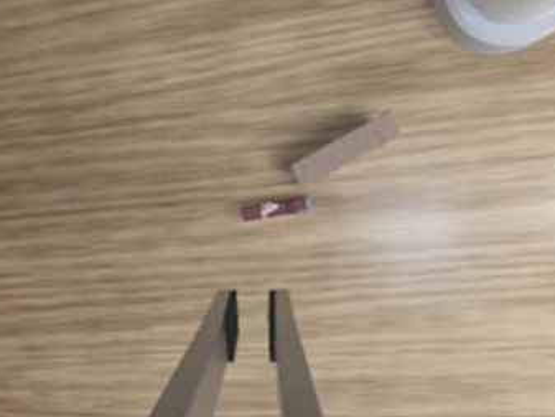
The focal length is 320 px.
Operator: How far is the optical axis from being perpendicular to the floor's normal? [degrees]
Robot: 82
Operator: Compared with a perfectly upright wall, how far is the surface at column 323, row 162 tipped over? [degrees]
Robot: 90
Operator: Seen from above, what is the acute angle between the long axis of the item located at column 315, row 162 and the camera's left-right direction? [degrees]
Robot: 29
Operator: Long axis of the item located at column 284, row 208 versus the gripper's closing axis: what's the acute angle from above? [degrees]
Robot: 9
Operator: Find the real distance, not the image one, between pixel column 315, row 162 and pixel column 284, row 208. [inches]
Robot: 2
